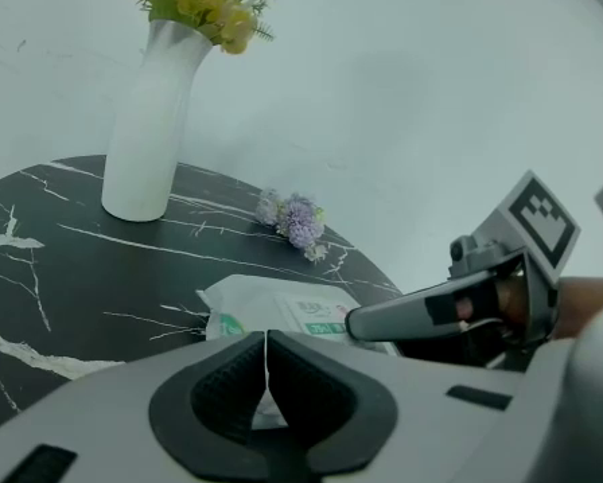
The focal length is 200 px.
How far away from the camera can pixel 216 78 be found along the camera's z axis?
45.0cm

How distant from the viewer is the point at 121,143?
0.525 feet

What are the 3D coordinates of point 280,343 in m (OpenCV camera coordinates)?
(-0.009, 0.049, 0.090)

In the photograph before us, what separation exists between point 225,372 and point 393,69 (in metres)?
0.766

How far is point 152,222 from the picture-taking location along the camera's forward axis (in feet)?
0.745

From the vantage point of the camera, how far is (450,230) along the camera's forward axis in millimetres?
567

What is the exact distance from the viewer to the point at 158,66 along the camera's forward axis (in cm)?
13.7

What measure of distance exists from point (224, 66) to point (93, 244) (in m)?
0.598

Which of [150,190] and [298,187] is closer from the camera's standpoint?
[150,190]

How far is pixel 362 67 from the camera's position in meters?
0.503

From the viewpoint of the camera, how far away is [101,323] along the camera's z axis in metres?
0.101

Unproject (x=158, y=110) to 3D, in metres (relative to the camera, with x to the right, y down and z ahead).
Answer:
(-0.150, -0.144, 0.161)

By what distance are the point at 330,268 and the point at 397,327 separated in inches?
10.71

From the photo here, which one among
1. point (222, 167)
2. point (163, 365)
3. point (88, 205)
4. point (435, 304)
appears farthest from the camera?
point (222, 167)

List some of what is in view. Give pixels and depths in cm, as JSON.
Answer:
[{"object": "pack", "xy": [283, 303], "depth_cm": 16.1}]

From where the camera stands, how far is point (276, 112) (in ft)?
1.981

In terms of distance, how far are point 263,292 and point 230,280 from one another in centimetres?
2.9

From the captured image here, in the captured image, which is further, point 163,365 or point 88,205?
point 88,205
